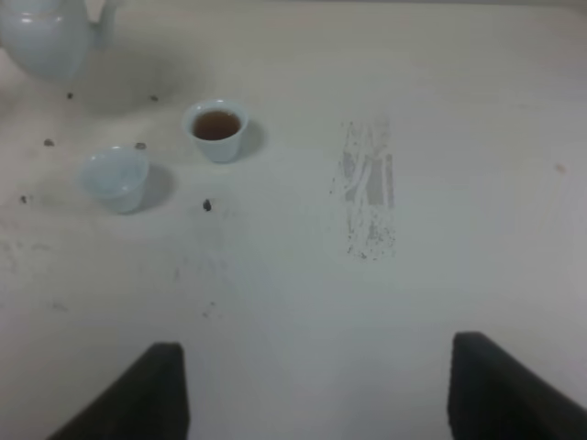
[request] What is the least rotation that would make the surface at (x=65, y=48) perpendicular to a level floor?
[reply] Around 2 deg.
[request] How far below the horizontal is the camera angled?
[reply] Around 51 deg.
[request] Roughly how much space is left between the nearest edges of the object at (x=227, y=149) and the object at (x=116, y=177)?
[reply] Around 43 mm.
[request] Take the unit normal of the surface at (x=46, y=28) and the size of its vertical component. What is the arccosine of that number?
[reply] Around 64 deg.
